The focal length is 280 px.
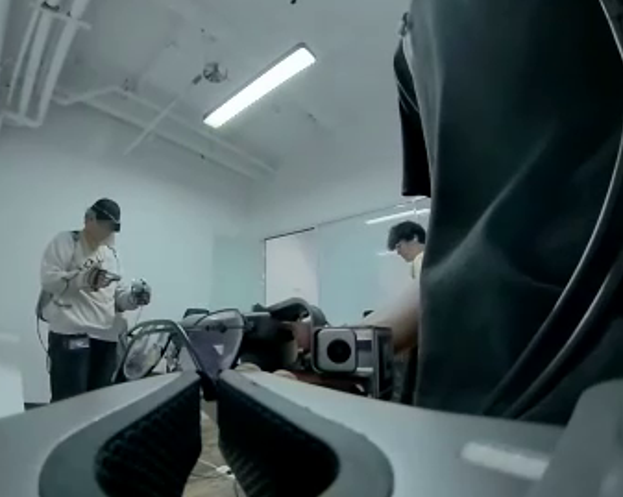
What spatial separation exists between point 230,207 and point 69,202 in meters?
2.070

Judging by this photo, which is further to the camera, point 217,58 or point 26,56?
point 217,58

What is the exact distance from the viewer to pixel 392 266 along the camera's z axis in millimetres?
3145

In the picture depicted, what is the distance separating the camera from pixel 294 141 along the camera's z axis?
341.2cm

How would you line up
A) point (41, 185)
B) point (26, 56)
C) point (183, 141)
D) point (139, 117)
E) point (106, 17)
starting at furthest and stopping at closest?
point (183, 141) > point (139, 117) > point (41, 185) > point (106, 17) > point (26, 56)

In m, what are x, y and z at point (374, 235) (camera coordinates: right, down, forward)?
(0.704, -0.142, 3.253)

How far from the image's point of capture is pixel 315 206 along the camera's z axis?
355.1 centimetres

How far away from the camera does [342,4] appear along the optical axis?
5.959ft

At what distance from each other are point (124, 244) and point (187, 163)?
1311 mm

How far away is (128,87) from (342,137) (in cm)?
255.8

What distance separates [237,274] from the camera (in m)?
3.647

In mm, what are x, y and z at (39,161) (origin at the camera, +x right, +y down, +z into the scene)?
(-2282, -790, 1590)

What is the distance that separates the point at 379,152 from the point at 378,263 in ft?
4.179

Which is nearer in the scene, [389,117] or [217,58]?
[217,58]

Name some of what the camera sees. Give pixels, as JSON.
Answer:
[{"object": "glasses", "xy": [180, 342]}]

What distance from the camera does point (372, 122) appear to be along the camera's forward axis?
130.51 inches

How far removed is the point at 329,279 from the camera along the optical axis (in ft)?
11.105

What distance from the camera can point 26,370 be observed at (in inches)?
55.36
